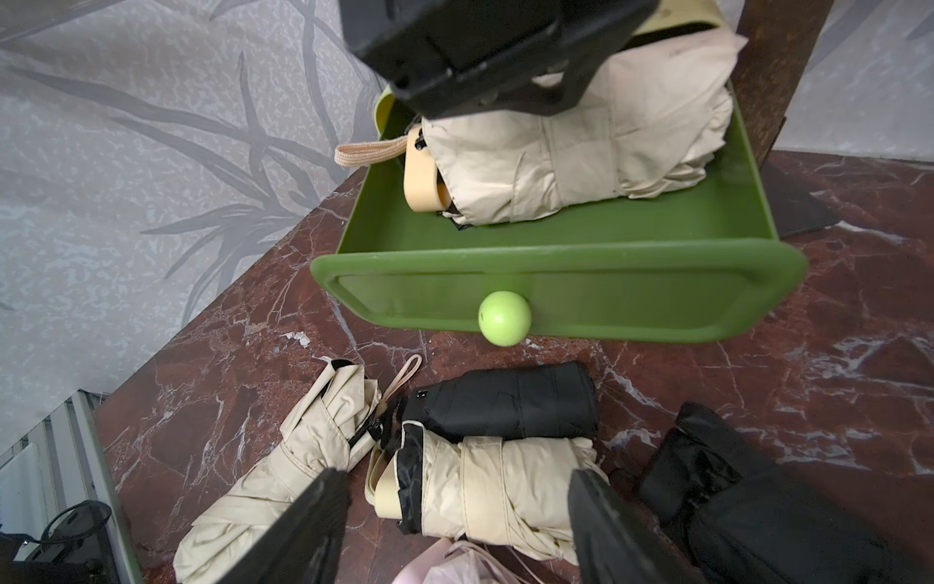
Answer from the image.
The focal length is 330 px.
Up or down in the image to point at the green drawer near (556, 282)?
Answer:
up
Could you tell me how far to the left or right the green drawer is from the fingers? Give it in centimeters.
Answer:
3.7 right
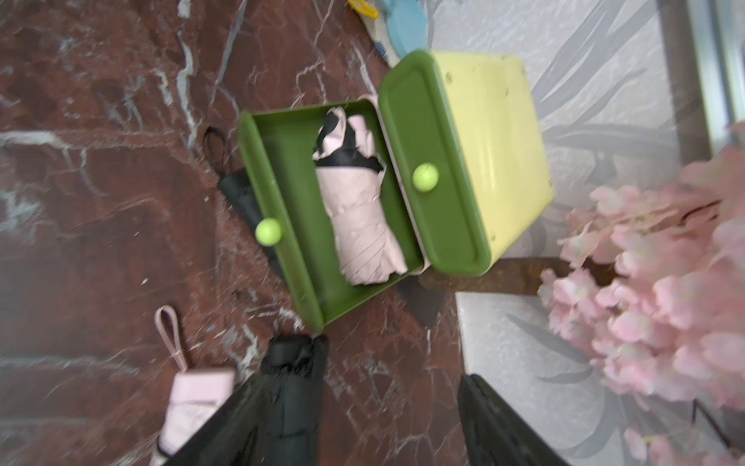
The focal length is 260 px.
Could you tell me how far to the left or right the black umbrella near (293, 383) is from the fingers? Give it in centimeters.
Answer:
8.0 left
